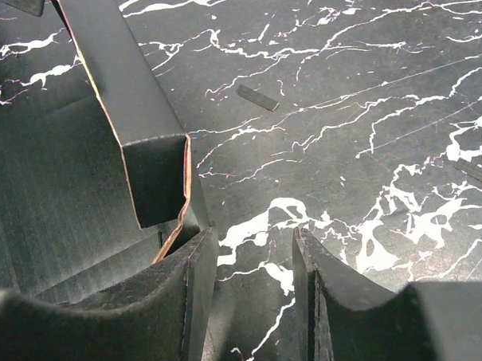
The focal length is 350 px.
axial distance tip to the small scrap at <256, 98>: 4.4in
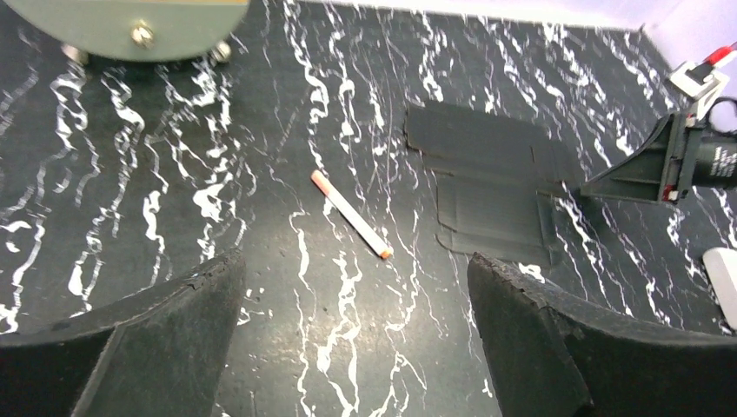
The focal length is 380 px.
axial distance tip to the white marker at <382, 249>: 5.5in
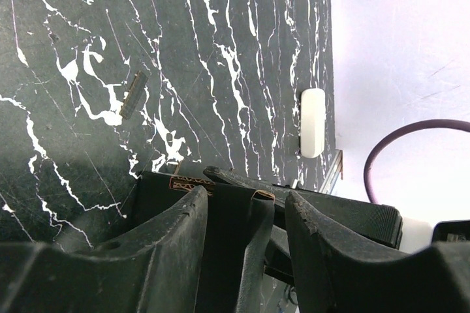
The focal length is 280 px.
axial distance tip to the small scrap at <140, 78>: 2.4in
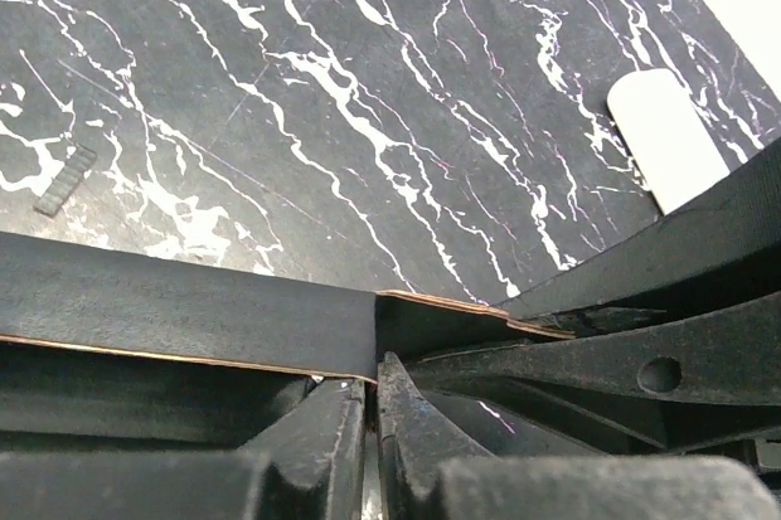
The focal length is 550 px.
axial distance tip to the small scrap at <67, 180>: 2.9in
